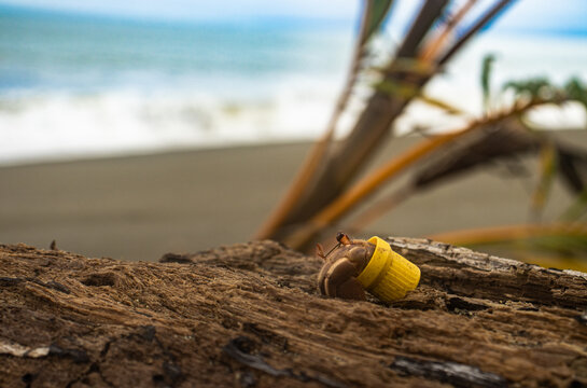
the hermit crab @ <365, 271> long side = 1.2 inches
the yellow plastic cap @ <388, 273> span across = 0.8 inches
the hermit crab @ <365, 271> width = 0.7 inches
